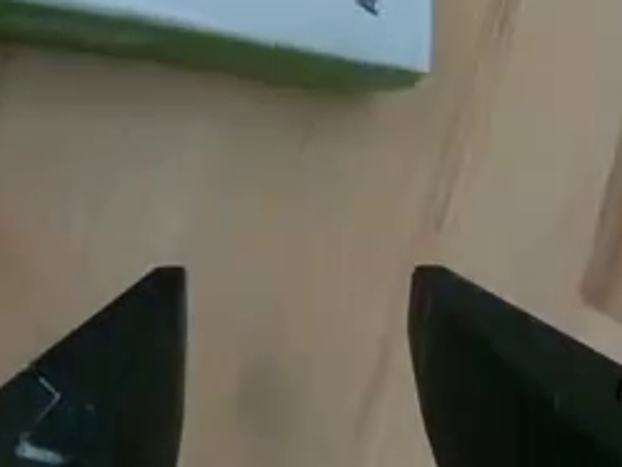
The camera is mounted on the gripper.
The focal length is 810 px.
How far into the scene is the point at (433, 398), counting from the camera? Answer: 3.9 in.
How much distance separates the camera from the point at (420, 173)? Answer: 6.2 in.
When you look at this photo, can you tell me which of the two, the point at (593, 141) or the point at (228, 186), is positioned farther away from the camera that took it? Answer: The point at (593, 141).
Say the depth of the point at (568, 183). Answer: 7.0 in.
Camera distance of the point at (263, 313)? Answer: 5.4 in.
